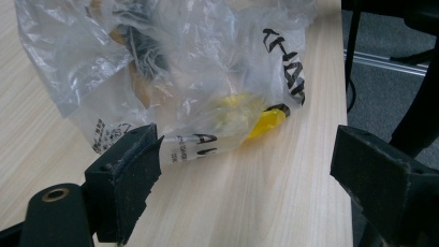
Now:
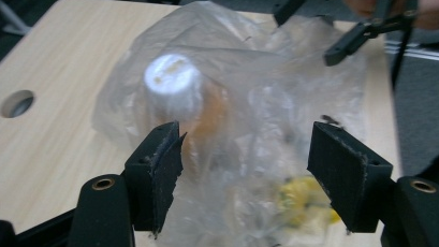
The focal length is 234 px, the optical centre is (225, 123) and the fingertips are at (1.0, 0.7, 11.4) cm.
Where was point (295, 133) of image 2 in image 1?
[244, 64]
